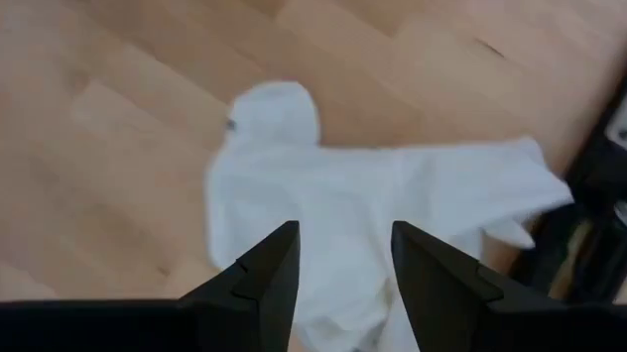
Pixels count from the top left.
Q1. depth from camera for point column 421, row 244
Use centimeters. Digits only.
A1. 8.5

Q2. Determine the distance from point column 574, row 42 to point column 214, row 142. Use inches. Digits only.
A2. 13.4

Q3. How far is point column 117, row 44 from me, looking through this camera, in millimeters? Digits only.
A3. 287

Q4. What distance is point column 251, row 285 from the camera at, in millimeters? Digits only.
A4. 64

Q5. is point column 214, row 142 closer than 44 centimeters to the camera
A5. yes

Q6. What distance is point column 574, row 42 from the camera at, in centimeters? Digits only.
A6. 29.2

